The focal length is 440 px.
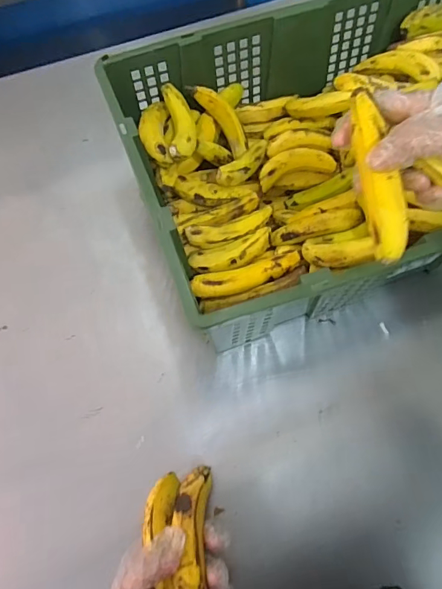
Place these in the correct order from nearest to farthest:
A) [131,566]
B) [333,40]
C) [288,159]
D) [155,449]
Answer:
[131,566]
[155,449]
[288,159]
[333,40]

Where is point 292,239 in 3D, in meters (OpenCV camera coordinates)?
(0.083, -0.063, 0.508)

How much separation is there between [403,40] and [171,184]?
16.23 inches

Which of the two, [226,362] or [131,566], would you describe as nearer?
[131,566]

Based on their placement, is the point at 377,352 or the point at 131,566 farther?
the point at 377,352

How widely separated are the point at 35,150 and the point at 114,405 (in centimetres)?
44.3

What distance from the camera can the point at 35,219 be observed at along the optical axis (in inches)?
26.70

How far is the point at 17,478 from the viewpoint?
19.10 inches

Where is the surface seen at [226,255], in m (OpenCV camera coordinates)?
(0.007, -0.046, 0.513)

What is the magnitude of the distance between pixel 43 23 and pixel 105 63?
162.0 centimetres

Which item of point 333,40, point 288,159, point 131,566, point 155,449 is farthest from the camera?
point 333,40

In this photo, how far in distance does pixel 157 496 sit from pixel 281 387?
0.623 feet

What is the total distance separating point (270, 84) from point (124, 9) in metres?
1.590

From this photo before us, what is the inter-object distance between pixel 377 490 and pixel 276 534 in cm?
12.0

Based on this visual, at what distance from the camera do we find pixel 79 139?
70.7 cm

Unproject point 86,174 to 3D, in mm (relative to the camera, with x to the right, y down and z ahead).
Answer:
(-217, -192, 702)

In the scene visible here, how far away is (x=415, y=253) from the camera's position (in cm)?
42.5

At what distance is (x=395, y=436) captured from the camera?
0.500 metres

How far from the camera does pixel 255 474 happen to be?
1.620 feet

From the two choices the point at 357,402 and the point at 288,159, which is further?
the point at 288,159

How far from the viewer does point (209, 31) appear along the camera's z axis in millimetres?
557

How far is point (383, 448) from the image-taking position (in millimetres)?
495

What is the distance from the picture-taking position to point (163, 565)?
15.14 inches
